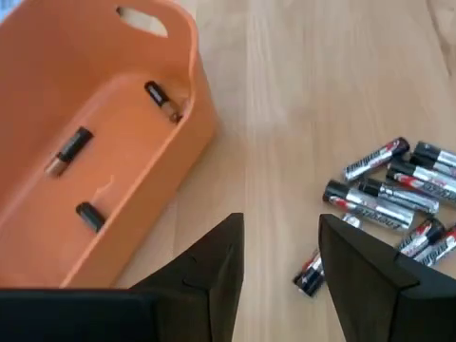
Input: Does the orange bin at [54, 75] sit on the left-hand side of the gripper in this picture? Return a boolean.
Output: true
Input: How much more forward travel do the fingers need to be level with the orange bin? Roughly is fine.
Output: 15 cm
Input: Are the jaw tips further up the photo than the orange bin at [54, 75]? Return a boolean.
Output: false
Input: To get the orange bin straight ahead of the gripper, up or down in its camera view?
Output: up
